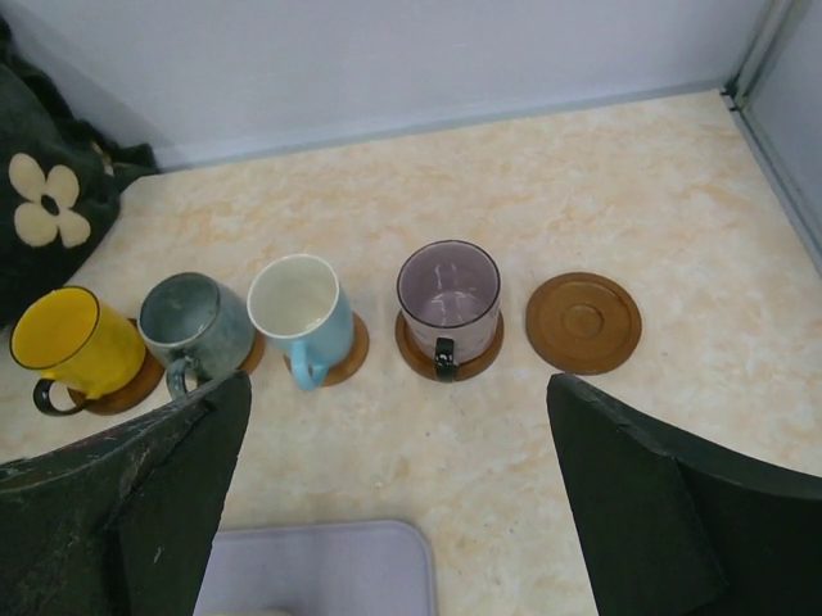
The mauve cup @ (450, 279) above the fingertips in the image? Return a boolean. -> true
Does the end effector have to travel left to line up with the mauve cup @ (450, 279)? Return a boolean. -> false
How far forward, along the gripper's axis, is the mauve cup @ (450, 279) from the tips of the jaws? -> approximately 25.8 centimeters
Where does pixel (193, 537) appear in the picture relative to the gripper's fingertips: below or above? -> below
